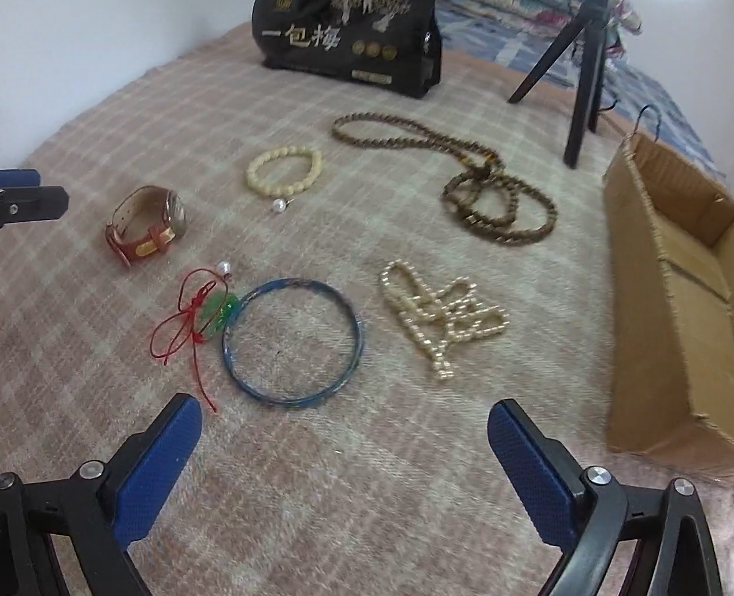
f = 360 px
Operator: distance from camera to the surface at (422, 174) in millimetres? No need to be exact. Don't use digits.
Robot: Two hundred fifty-two millimetres.
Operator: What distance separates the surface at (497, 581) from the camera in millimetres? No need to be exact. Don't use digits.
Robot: One hundred nine millimetres.
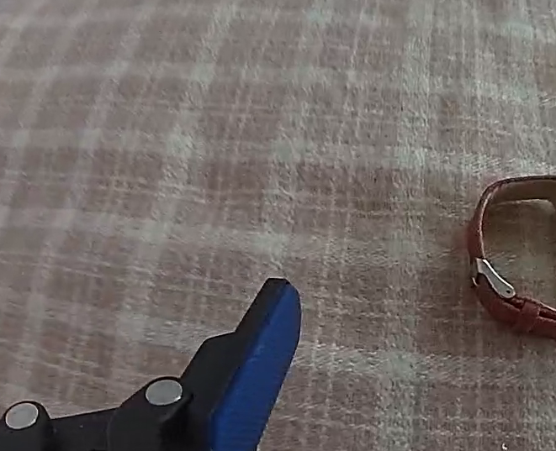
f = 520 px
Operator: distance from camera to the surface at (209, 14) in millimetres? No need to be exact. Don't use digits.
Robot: Two hundred fifty-two millimetres.
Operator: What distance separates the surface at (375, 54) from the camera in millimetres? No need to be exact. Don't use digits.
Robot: Two hundred twenty-two millimetres.
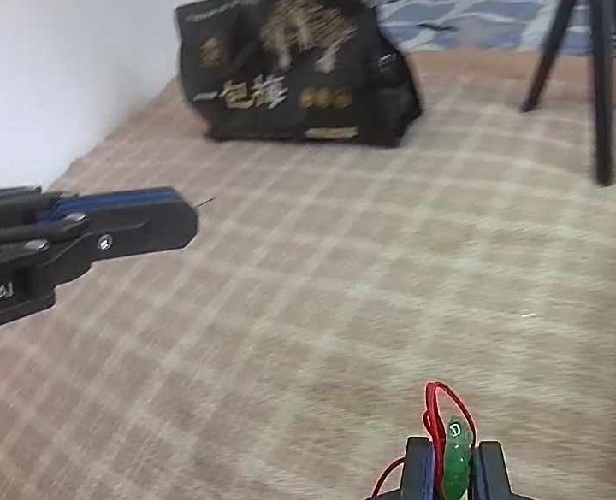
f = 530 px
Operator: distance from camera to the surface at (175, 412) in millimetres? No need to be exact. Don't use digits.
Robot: Two hundred seventy-eight millimetres.
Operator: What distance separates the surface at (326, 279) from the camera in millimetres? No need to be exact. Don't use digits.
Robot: Three hundred twenty-four millimetres.
